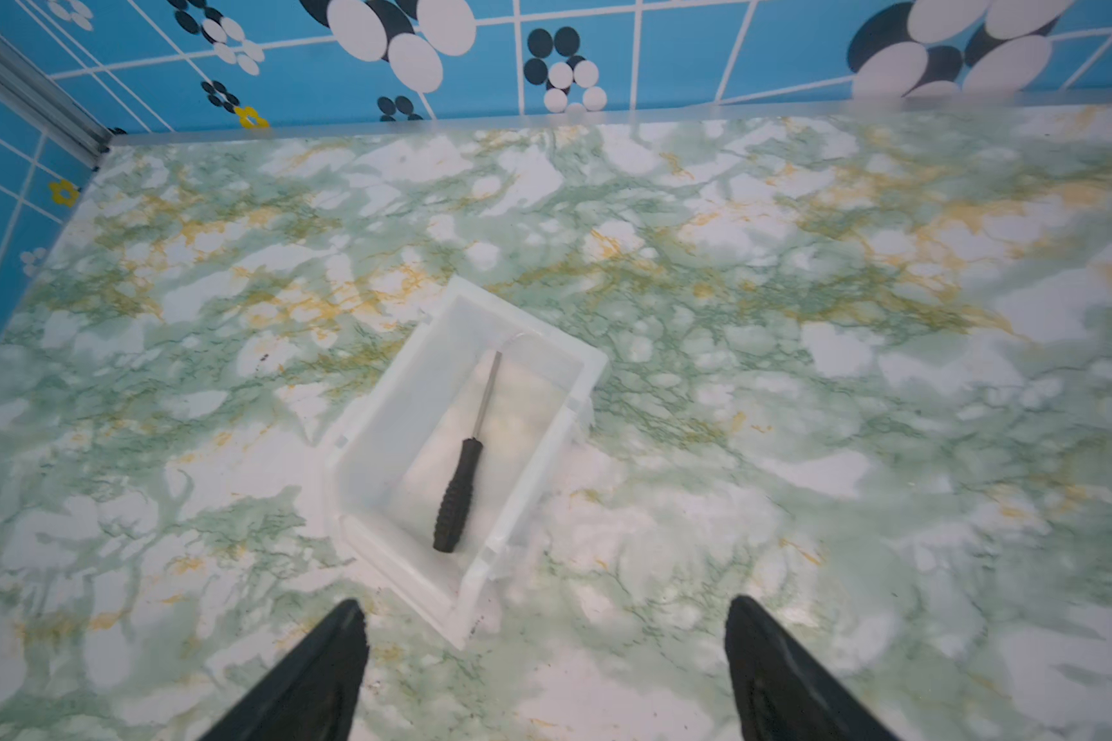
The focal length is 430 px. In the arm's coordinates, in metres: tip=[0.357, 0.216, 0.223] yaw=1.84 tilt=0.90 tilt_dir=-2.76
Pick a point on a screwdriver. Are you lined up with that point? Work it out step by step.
Screwdriver: pixel (455, 505)
Going straight down, the gripper lands at: (576, 596)
Offset right in the image ~ -0.079 m
Offset up in the image ~ 0.054 m
Image right, in the arm's axes = (cos(yaw), sin(yaw)) = (cos(1.84), sin(1.84)) = (-0.266, 0.964)
Image up, in the arm's axes = (-sin(yaw), cos(yaw)) = (-0.964, -0.266)
Move = offset right * image right + offset up * image up = -0.079 * (-0.266, 0.964) + 0.054 * (-0.964, -0.266) = (-0.031, -0.091) m
Target = tip + move = (0.357, 0.216) + (-0.031, -0.091) = (0.326, 0.125) m
Length of the move = sqrt((-0.031)**2 + (-0.091)**2) = 0.096 m
Lined up (within 0.02 m)? 0.096 >= 0.02, so no
